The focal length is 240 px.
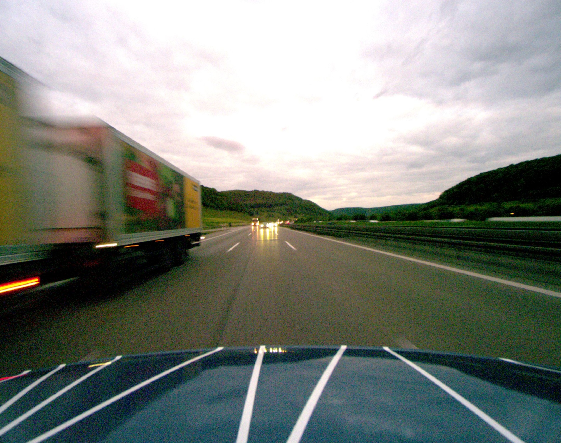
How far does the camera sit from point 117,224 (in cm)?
500

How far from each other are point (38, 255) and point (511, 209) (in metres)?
105

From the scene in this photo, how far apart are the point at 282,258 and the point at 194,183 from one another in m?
5.36

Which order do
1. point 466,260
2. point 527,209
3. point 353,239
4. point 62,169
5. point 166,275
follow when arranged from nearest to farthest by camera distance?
point 62,169 < point 166,275 < point 466,260 < point 353,239 < point 527,209

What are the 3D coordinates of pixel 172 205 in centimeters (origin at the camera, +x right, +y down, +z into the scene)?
(-382, -54, 821)

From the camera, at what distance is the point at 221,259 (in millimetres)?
11189

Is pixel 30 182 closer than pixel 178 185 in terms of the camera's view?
Yes

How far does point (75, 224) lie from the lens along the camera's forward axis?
472cm

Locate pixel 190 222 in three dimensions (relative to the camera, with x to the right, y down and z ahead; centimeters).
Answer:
(-393, 4, 1005)

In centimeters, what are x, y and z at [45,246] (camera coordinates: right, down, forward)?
(-346, 37, 328)

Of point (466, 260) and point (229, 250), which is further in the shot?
point (229, 250)

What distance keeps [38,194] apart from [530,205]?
104 metres

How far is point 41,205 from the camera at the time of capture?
10.5ft

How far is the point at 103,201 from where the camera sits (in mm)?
4722

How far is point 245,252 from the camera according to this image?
13698 millimetres

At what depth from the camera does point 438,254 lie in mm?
10824

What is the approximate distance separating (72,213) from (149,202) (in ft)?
6.38

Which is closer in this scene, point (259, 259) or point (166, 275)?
point (166, 275)

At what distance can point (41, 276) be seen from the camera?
3.20 m

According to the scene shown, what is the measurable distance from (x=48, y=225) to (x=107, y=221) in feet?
4.62

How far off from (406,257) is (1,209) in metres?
11.6

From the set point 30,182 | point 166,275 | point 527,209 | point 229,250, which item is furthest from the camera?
point 527,209

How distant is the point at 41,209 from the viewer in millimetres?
3199
